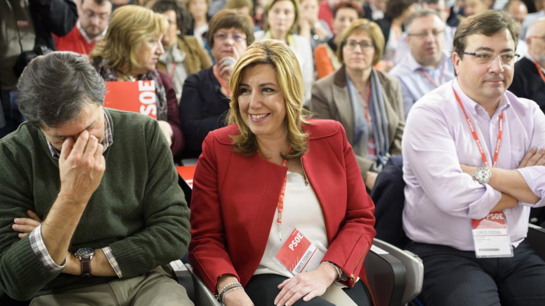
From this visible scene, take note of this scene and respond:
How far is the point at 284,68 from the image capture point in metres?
1.94

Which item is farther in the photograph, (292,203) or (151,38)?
(151,38)

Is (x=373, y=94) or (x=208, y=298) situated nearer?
(x=208, y=298)

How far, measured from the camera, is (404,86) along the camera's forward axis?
13.3 ft

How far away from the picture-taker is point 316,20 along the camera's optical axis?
5938 mm

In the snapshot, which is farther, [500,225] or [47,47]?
[47,47]

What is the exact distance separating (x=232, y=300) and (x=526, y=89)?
103 inches

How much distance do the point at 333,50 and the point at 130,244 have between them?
12.2 feet

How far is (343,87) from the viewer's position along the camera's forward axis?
353cm

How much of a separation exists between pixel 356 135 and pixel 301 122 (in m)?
1.43

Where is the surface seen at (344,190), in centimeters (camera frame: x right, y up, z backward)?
(29, -15, -205)

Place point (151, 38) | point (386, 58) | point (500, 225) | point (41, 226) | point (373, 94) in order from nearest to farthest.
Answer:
point (41, 226), point (500, 225), point (151, 38), point (373, 94), point (386, 58)

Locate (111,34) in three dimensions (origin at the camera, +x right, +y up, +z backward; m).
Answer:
(-0.92, 0.68, -2.94)

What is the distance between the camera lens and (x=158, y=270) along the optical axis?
1.90m

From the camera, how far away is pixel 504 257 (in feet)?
7.30

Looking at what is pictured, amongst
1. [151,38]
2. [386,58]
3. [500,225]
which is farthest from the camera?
[386,58]

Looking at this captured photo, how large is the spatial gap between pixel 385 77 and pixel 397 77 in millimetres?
425

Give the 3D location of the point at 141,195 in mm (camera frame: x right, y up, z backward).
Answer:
(-462, -151, -1822)

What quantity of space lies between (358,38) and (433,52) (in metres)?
0.85

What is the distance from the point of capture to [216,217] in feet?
6.50

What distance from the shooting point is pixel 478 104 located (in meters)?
2.35

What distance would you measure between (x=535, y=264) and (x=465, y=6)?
228 inches

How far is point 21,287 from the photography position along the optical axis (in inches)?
61.9
